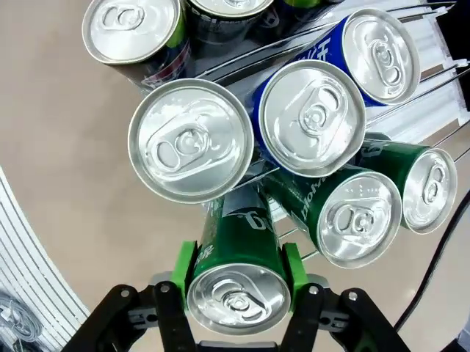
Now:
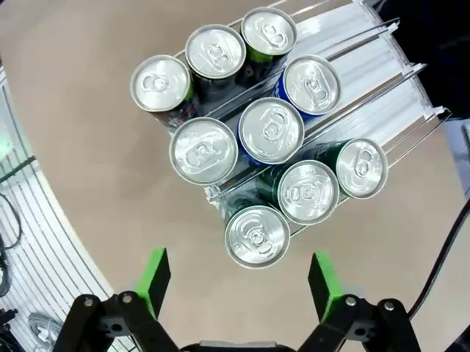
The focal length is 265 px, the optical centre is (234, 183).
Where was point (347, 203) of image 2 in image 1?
hidden
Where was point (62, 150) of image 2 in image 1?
[14, 112]
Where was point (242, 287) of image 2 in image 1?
hidden
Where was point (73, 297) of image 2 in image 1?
[34, 277]
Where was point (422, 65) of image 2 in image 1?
[467, 62]
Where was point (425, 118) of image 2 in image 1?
[460, 122]
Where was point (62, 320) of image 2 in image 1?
[24, 300]
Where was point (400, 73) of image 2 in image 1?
[441, 64]
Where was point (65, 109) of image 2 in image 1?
[22, 60]
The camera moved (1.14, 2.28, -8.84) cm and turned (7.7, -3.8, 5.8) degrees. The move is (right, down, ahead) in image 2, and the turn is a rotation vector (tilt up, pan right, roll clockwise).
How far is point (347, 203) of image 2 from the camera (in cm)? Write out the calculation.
Match in image 1: hidden, so can't triangulate
Depth: about 34.9 cm
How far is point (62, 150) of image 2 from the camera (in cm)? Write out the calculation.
Match in image 1: (14, 112)
Lens distortion: too large to triangulate
Depth: about 32.7 cm
